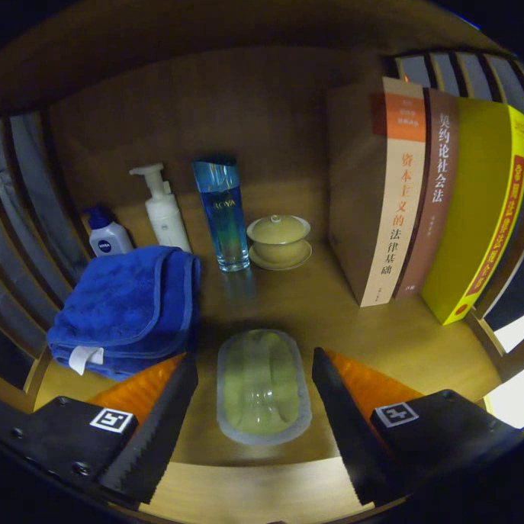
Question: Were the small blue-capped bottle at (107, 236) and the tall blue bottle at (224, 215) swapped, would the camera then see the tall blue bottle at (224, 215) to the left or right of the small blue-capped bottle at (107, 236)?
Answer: left

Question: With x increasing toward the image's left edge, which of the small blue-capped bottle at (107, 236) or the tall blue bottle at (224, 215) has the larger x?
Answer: the small blue-capped bottle

